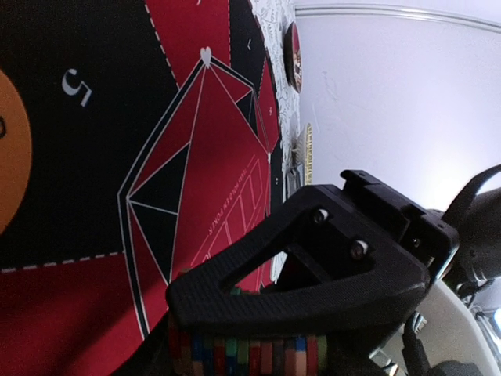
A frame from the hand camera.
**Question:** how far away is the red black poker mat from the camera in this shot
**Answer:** 4.7 inches

